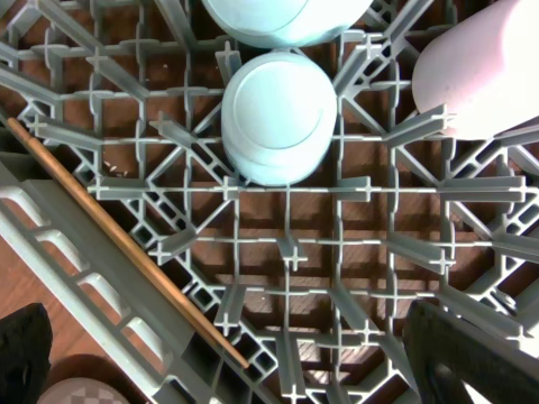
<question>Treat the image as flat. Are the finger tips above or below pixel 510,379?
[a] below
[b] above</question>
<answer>[b]</answer>
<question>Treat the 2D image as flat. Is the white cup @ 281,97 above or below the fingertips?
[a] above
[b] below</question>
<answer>[a]</answer>
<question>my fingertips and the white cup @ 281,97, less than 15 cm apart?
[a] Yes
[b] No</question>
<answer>[a]</answer>
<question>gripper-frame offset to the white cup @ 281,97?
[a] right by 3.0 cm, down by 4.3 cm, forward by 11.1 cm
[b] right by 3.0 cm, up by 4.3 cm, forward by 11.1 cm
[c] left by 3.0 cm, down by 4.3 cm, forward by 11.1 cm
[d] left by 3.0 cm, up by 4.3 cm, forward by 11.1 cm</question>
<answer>[b]</answer>
